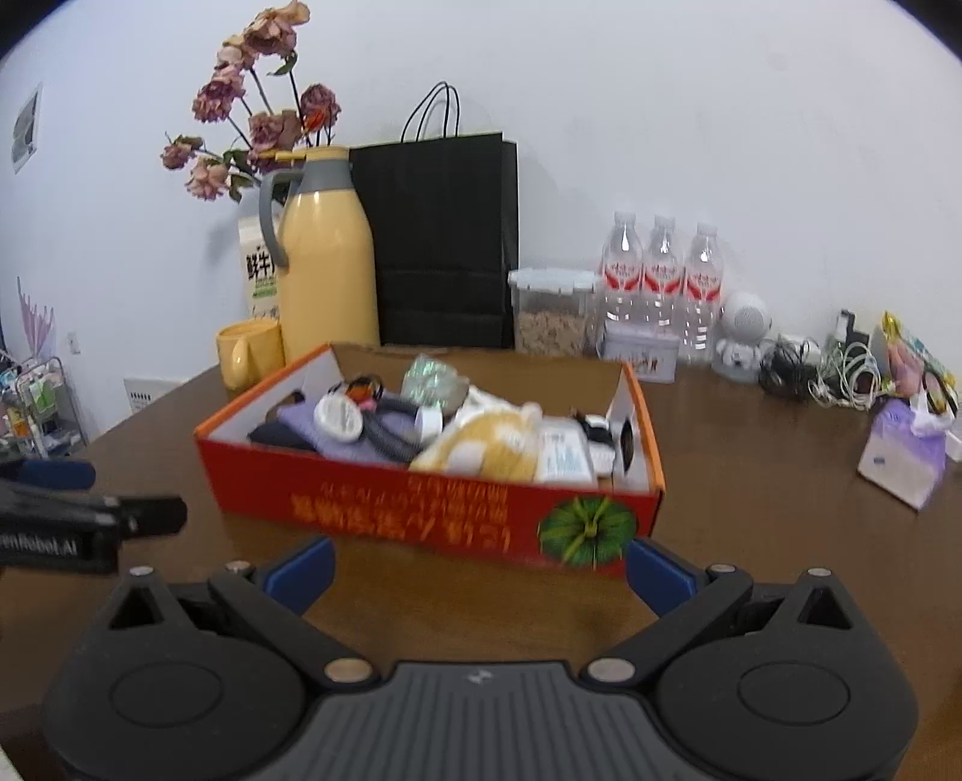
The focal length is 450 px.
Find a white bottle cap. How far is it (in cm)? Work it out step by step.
Pixel: (338, 419)
Opposite edges: (318, 403), (361, 430)
Size in pixels = √((361 − 318)² + (430 − 403)²) = 51 px
Actual size ≈ 3.9 cm
Depth = focal length × actual size / size in pixels = 450 × 3.9 / 51 = 34.4 cm
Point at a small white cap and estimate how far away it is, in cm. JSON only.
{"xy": [428, 421], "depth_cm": 36.9}
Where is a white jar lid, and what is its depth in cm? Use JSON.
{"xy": [542, 280], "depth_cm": 55.3}
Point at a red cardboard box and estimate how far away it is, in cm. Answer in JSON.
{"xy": [526, 524], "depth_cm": 25.8}
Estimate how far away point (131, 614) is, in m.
0.062
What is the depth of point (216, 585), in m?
0.074
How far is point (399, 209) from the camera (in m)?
0.588
